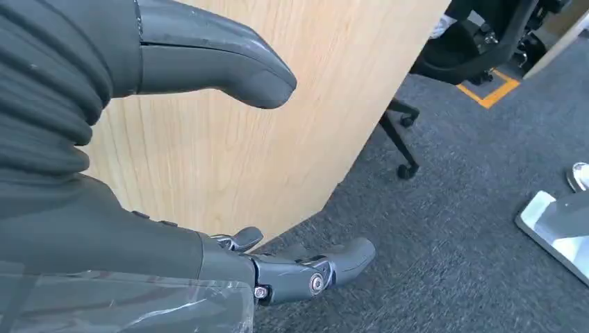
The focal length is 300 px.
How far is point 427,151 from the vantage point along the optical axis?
132.0cm

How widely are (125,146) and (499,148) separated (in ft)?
5.477

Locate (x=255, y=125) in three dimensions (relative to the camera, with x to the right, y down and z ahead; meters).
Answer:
(-0.054, -0.058, 0.410)

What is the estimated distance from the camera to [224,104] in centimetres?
34.5

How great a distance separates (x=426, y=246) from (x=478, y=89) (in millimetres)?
1304

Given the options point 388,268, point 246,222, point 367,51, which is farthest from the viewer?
point 388,268

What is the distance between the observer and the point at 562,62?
2.489m

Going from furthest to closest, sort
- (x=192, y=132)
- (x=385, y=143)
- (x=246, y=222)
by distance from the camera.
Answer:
1. (x=385, y=143)
2. (x=246, y=222)
3. (x=192, y=132)

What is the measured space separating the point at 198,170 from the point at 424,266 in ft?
2.671

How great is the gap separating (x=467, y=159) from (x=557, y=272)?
52.9 centimetres

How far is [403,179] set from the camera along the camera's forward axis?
116.3cm

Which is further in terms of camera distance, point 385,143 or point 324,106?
point 385,143

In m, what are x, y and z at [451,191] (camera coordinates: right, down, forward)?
(0.630, 0.090, 1.201)

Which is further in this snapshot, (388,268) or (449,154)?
(449,154)

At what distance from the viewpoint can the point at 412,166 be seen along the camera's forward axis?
1.152 m

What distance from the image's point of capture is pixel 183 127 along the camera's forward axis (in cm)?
33.0

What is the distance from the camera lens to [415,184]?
3.816 ft

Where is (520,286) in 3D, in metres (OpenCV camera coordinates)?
(0.758, 0.398, 0.999)

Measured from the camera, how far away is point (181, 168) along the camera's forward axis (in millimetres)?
379

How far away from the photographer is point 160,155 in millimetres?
340

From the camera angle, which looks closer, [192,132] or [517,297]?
[192,132]

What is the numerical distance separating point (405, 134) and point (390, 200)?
416mm

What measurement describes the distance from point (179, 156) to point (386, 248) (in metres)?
0.767
